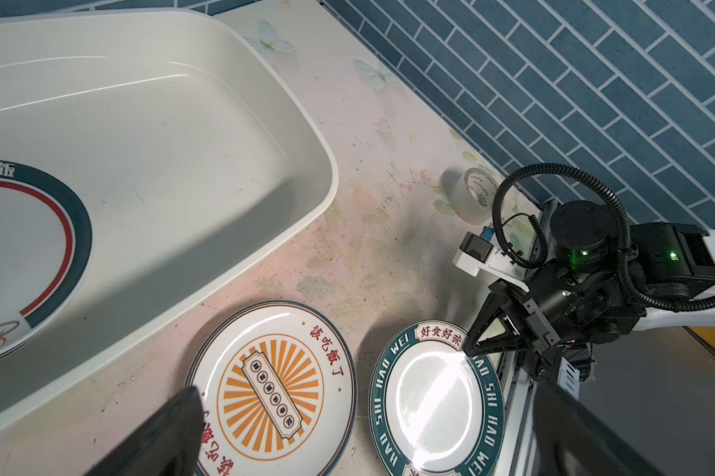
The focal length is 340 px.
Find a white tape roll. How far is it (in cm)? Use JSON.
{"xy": [471, 195], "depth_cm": 59.5}
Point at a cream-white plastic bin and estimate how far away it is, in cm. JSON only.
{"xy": [140, 103], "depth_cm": 43.9}
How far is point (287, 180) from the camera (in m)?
0.488
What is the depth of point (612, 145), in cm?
66.2
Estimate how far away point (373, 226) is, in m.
0.526
